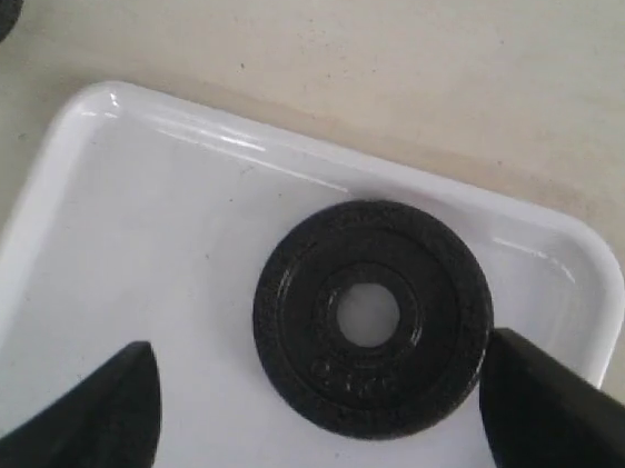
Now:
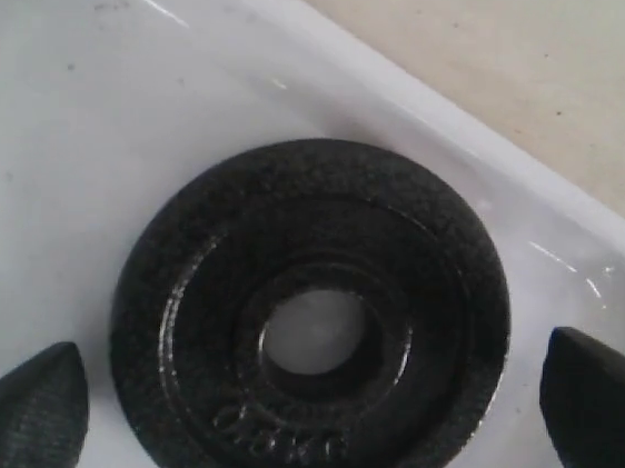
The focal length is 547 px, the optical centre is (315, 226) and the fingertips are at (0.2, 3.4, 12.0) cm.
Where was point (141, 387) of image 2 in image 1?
[268, 346]
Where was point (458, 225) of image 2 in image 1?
[435, 234]
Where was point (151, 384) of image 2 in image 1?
[273, 344]
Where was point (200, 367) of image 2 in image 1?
[300, 336]
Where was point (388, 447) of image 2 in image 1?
[421, 381]
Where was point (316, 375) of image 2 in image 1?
[372, 345]
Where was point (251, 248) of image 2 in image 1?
[316, 259]
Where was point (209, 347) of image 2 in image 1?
[303, 323]
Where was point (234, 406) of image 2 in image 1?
[322, 360]
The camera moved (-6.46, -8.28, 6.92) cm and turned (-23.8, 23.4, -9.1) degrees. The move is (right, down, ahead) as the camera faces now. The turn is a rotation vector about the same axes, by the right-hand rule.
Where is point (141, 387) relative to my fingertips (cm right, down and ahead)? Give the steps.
Match in image 1: (268, 346)
Lens distortion: small
Corrected for the turn = (268, 346) rotated by (23.8, -23.4, 9.1) degrees = (16, 83)
Disparity in y = 83 - 387 = -304 px
Pixels from centre = 83 - 226 = -143 px
Depth = (focal length * move down - pixels from centre * move ahead) / disparity = (547 * (-8.28) - (-143) * 6.92) / (-304) = (-4529.16 - (-989.56)) / (-304) = -3539.6 / (-304) = 11.6 cm
Right of the camera = (x - centre x) * depth / focal length = (141 - 315) * 11.6 / 547 = -3.7 cm
Down from the camera = (y - centre y) * depth / focal length = (387 - 226) * 11.6 / 547 = 3.4 cm
From the fingertips = (right, down, depth) - fingertips = (-3.7, 3.4, 11.6) - (0.2, 3.4, 12.0) = (-3.9, 0.0, -0.4) cm
Between the fingers? maybe
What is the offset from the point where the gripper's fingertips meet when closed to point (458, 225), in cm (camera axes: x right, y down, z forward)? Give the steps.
Match in image 1: (435, 234)
Lens distortion: small
Corrected for the turn = (435, 234) rotated by (23.8, -23.4, 9.1) degrees = (223, -5)
Disparity in x = 223 - 458 = -235 px
Pixels from centre = 223 - 315 = -92 px
Depth = (focal length * move right - pixels from centre * move ahead) / disparity = (547 * (-6.46) - (-92) * 6.92) / (-235) = (-3533.62 - (-636.64)) / (-235) = -2896.98 / (-235) = 12.3 cm
Right of the camera = (x - centre x) * depth / focal length = (458 - 315) * 12.3 / 547 = 3.2 cm
Down from the camera = (y - centre y) * depth / focal length = (225 - 226) * 12.3 / 547 = 0.0 cm
From the fingertips = (right, down, depth) - fingertips = (3.2, 0.0, 12.3) - (0.2, 3.4, 12.0) = (3.0, -3.4, 0.3) cm
Between the fingers? no
